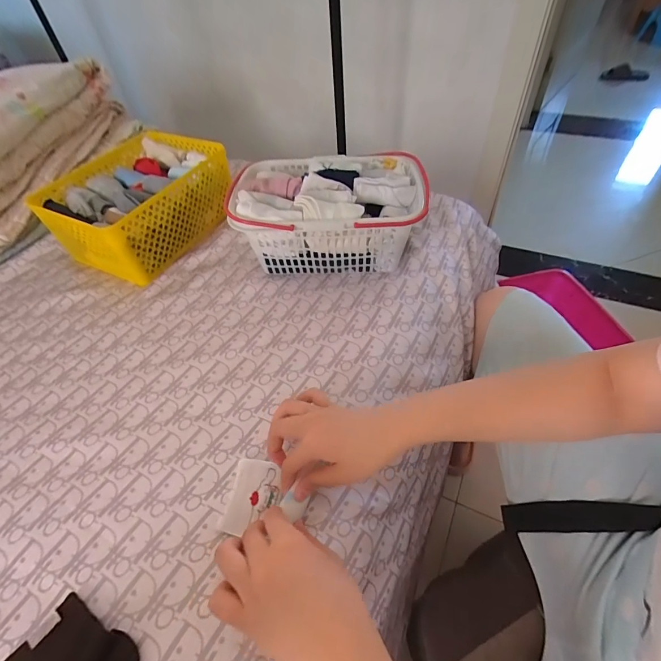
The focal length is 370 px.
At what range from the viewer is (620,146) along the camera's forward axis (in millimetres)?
1858

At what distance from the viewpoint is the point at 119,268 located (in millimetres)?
581

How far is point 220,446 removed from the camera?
418 millimetres

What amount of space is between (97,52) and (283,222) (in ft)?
4.62

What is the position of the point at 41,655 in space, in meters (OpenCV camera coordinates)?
(-0.232, 0.260, 0.295)

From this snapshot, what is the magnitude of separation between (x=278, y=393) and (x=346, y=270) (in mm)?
226

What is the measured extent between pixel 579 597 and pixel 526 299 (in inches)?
13.93

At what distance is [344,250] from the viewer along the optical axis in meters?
0.53

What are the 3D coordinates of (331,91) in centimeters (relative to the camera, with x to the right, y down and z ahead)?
(0.2, -51.3, 78.8)

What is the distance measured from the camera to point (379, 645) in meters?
0.25

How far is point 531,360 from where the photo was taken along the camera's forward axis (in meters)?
0.52

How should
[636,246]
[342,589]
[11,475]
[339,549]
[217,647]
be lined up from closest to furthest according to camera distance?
[342,589] < [217,647] < [339,549] < [11,475] < [636,246]

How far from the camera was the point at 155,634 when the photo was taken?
0.31 metres

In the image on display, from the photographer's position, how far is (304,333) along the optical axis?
20.11 inches

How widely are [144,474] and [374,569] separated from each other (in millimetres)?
263

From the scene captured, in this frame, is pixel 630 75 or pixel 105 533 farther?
pixel 630 75

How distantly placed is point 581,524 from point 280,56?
120.8 cm

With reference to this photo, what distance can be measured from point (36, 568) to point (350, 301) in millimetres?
453

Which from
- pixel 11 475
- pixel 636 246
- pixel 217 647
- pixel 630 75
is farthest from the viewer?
pixel 630 75

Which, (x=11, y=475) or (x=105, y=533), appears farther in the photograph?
(x=11, y=475)

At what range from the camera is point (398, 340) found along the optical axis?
0.49 metres

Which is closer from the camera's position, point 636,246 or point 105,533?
point 105,533

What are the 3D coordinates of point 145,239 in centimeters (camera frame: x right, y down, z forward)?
(-28.3, -13.9, 56.2)
